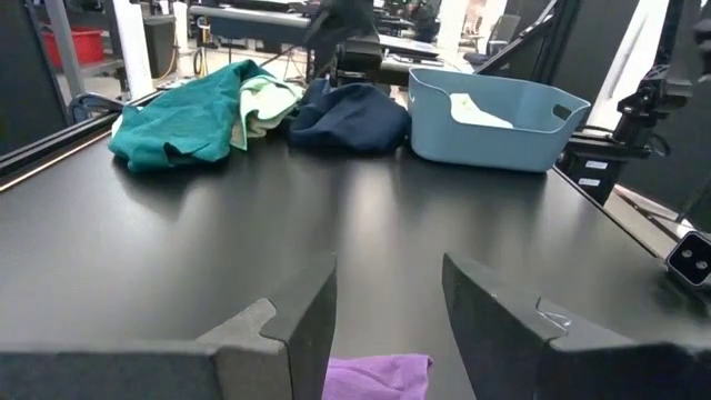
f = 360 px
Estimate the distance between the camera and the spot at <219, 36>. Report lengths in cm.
109.0 cm, roughly.
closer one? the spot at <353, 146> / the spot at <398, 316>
That's the spot at <398, 316>.
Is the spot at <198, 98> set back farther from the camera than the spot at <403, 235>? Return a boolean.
True
